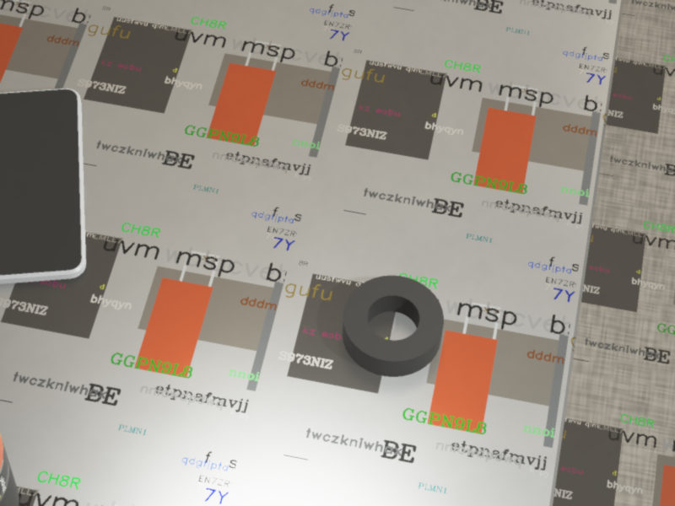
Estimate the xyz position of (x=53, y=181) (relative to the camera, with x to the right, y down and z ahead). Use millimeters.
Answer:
(-184, -46, 1063)

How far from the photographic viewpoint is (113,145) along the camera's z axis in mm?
1091

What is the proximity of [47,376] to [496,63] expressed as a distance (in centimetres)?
38.1

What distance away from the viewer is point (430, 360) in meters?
1.00

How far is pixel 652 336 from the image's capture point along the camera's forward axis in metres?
1.96

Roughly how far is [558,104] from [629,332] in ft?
2.90

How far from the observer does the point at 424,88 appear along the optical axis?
1124 millimetres

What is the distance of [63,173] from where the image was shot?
1.07 metres

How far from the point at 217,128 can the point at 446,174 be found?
0.514ft

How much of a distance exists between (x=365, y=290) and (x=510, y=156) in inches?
6.13

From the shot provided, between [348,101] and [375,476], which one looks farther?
[348,101]

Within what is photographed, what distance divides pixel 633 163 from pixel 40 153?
1.17 metres

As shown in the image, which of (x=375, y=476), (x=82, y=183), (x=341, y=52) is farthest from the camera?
(x=341, y=52)

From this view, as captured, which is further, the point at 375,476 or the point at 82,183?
the point at 82,183

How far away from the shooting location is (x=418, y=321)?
3.311 ft

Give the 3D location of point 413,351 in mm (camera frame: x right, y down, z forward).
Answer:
(45, 59, 987)

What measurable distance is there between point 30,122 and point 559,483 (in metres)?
0.95

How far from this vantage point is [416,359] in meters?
0.99

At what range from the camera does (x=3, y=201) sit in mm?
1053

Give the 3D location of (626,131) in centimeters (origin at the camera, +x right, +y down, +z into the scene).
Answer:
(37.4, -15.8, 212.8)

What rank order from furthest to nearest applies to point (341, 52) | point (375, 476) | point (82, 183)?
point (341, 52) > point (82, 183) > point (375, 476)

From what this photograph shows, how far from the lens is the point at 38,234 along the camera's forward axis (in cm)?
104.0

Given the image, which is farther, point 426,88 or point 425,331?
point 426,88
